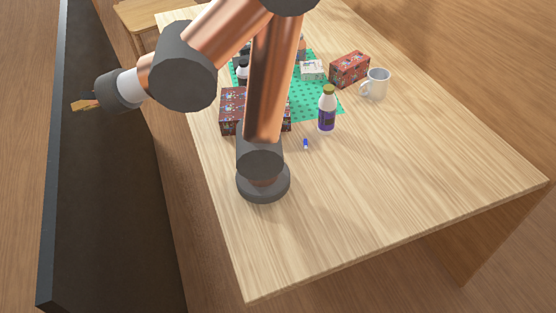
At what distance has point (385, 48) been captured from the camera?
4.235ft

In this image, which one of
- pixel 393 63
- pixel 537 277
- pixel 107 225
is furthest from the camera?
pixel 537 277

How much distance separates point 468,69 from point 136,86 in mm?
899

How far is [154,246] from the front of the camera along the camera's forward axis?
1.138 meters

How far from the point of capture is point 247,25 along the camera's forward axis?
52.5cm

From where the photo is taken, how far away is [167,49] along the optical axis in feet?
1.728

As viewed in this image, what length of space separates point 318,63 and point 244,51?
10.81 inches

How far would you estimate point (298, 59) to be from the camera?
1.233m

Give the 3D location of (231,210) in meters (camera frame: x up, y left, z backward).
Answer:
(-0.133, 0.113, -0.855)

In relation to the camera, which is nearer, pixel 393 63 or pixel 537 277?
pixel 393 63

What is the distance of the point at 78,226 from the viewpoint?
0.592 m

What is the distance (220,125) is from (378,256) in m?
0.915

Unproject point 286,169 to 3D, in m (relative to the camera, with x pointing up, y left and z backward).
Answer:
(-0.032, -0.023, -0.889)

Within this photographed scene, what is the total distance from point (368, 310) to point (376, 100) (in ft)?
2.629

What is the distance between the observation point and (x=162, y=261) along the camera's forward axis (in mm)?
1193

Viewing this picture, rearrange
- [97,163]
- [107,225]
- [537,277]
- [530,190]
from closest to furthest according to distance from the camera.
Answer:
[107,225]
[97,163]
[530,190]
[537,277]

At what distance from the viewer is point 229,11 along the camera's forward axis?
0.511 metres

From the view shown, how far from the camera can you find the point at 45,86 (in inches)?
94.79

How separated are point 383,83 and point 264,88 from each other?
0.543m

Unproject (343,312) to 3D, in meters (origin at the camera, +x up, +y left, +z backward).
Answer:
(-0.594, -0.250, -1.336)

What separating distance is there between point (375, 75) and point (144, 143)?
3.595ft

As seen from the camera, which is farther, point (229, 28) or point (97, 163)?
point (97, 163)

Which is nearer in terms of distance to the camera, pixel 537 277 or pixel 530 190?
pixel 530 190
